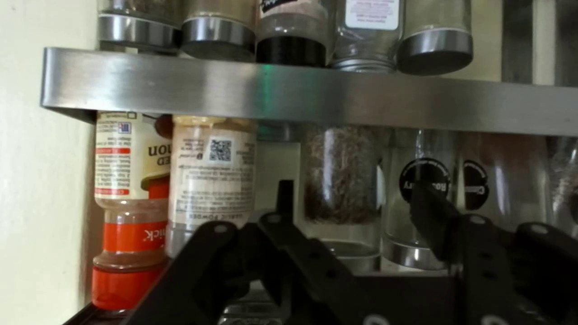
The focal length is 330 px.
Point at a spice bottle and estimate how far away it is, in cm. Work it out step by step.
Position in the image: (213, 140)
Opposite edges: (170, 186), (254, 190)
Size in the image = √((254 − 170)² + (190 − 186)²) = 84 px
Physical size ≈ 4.1 cm
Depth = focal length × physical size ÷ size in the image = 330 × 4.1 ÷ 84 = 16.1 cm
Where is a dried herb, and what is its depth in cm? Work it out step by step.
Position in the image: (340, 163)
Opposite edges: (339, 126), (341, 223)
Size in the image = √((341 − 339)² + (223 − 126)²) = 97 px
Physical size ≈ 4.6 cm
Depth = focal length × physical size ÷ size in the image = 330 × 4.6 ÷ 97 = 15.6 cm
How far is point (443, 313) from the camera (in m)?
0.082
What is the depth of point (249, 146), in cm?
16.9
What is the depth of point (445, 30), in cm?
19.1
